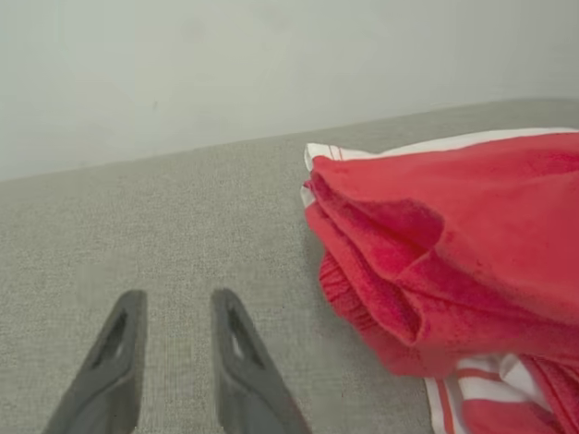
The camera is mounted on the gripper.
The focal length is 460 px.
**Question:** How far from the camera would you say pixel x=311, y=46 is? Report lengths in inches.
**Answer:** 21.6

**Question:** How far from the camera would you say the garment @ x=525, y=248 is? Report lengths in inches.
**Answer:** 6.5

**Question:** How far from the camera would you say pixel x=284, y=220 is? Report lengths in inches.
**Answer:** 11.5

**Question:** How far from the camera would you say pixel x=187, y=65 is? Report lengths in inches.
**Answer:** 20.9

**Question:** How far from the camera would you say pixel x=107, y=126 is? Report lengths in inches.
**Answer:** 21.8

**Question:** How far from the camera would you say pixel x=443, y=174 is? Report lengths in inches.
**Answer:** 8.5

